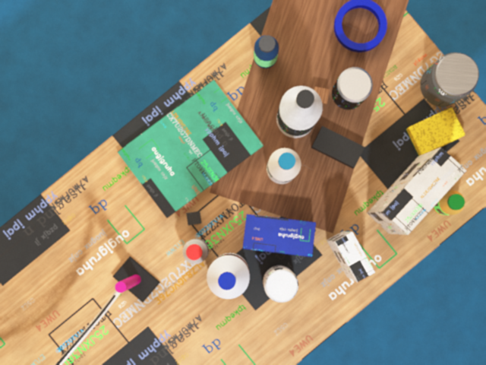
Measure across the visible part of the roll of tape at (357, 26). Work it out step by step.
True size ~ 10.3 cm
Edges: (334, 26), (386, 26)
Size in the image = 386 - 334 = 52 px
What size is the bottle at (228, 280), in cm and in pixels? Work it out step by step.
True size ~ 7.9 cm
Edges: (228, 253), (228, 298)
Size in the image = 298 - 253 = 45 px
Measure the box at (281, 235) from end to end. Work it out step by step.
True size ~ 13.3 cm
Edges: (244, 231), (313, 239)
Size in the image = sqrt((313 - 244)**2 + (239 - 231)**2) = 69 px
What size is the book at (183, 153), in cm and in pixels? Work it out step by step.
True size ~ 23.7 cm
Edges: (142, 185), (238, 112)
Size in the image = sqrt((238 - 142)**2 + (185 - 112)**2) = 121 px
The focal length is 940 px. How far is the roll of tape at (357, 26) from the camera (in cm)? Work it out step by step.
Distance from the camera = focal length * true size / size in the image = 940 * 10.3 / 52 = 186.2 cm
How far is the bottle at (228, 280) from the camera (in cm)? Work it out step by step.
Distance from the camera = focal length * true size / size in the image = 940 * 7.9 / 45 = 165.0 cm
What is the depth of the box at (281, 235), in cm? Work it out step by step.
Distance from the camera = focal length * true size / size in the image = 940 * 13.3 / 69 = 181.2 cm
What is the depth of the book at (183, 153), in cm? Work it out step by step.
Distance from the camera = focal length * true size / size in the image = 940 * 23.7 / 121 = 184.1 cm
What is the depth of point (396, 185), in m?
1.78
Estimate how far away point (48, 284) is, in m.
1.86
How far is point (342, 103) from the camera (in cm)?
181.4
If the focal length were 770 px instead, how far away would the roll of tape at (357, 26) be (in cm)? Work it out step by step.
Distance from the camera = focal length * true size / size in the image = 770 * 10.3 / 52 = 152.5 cm
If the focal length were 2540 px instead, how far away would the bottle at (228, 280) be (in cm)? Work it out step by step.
Distance from the camera = focal length * true size / size in the image = 2540 * 7.9 / 45 = 445.9 cm
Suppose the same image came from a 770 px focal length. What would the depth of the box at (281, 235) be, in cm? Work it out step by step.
Distance from the camera = focal length * true size / size in the image = 770 * 13.3 / 69 = 148.4 cm
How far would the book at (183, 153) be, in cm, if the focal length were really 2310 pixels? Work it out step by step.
Distance from the camera = focal length * true size / size in the image = 2310 * 23.7 / 121 = 452.5 cm
